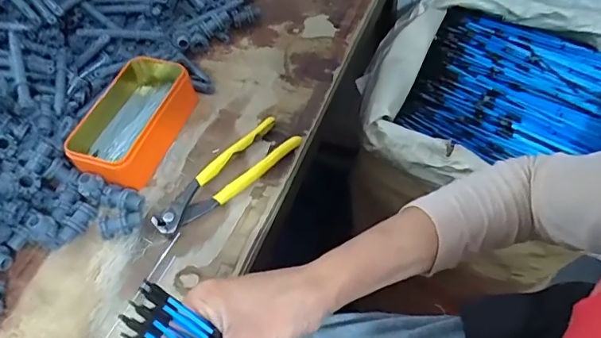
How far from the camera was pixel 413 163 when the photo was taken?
54.5 cm

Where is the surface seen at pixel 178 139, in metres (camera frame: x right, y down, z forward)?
(-0.132, -0.032, 0.499)

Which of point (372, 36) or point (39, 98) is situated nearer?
point (39, 98)

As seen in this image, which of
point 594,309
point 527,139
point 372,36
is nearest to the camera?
point 594,309

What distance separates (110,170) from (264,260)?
0.364 metres

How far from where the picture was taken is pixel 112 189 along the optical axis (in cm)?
44.5

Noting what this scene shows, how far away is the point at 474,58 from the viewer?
67.1cm

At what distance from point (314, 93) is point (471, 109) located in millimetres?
271

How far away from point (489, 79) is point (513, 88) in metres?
0.037

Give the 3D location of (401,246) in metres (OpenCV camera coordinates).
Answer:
(0.075, 0.058, 0.342)

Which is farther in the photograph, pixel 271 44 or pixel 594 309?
pixel 271 44

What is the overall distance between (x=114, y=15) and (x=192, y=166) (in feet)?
0.787

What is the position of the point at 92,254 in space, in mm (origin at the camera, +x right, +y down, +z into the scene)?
(-195, 80, 433)

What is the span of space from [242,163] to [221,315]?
0.689 ft

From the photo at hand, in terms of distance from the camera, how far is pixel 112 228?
1.411 ft

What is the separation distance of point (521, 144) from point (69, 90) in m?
0.579

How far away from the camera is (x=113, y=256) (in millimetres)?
429

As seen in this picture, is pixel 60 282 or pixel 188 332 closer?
pixel 188 332

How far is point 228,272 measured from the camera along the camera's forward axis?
1.358 ft

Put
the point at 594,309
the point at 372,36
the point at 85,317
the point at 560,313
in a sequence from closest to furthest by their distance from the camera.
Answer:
the point at 594,309 → the point at 85,317 → the point at 560,313 → the point at 372,36

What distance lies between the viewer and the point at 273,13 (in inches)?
25.23

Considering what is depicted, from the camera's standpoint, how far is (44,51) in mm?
520

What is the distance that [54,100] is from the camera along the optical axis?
1.623 ft
